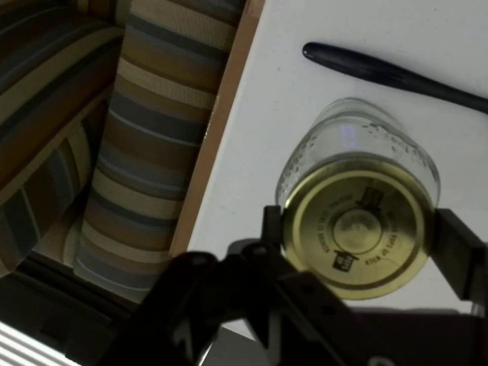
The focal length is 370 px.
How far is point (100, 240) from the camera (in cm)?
45.7
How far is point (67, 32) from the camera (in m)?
0.483
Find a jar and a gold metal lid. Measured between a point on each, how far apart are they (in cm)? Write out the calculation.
Jar: at (358, 188), depth ≈ 15.8 cm
Gold metal lid: at (358, 219), depth ≈ 16.0 cm
Difference across the image ≈ 1.3 cm
Depth difference = 16.0 − 15.8 = 0.2 cm
Distance = √(difference across the image² + depth difference²) = √(1.3² + 0.2²) = 1.3 cm
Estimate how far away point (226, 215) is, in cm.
36.8
